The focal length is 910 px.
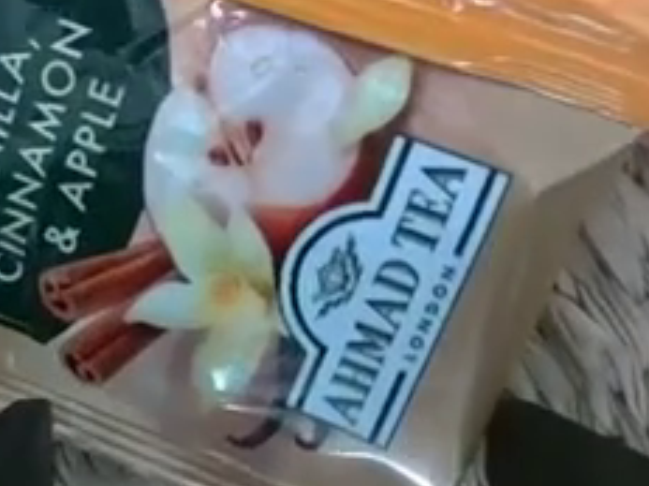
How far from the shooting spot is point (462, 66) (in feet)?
0.306

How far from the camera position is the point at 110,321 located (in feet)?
0.336

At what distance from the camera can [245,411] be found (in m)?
0.105

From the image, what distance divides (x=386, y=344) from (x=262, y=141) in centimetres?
2.6

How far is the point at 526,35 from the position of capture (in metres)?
0.091

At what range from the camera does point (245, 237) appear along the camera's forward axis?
99 mm

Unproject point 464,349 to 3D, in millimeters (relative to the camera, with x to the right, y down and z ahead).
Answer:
(15, 12, 103)

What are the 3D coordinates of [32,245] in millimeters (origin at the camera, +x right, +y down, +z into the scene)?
(-33, 0, 101)

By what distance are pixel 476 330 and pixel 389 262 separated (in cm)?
1.3

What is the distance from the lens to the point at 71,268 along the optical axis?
0.101m

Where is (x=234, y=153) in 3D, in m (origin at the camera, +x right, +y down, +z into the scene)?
(-0.010, -0.009, 0.097)

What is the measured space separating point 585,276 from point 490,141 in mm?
21

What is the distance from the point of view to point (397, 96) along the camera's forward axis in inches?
3.73

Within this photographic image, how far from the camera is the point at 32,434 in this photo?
92 mm

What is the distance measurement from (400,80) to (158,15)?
0.085 feet

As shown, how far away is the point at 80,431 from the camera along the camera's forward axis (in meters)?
0.109

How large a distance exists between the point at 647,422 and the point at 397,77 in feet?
0.166
